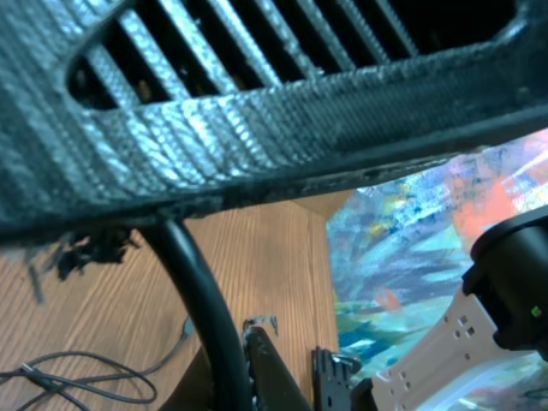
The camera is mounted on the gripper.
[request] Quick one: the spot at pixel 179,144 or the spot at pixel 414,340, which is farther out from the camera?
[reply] spot at pixel 414,340
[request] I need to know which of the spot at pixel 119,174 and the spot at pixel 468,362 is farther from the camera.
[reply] spot at pixel 468,362
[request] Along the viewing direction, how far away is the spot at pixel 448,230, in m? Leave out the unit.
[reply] 1.041
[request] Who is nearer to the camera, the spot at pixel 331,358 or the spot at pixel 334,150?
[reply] spot at pixel 334,150
